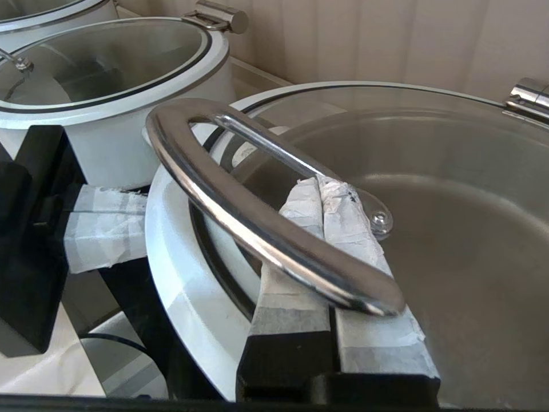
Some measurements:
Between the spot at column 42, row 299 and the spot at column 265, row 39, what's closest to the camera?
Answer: the spot at column 42, row 299
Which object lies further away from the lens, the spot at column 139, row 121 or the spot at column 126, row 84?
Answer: the spot at column 126, row 84
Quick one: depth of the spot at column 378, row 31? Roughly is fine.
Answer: ~0.43 metres
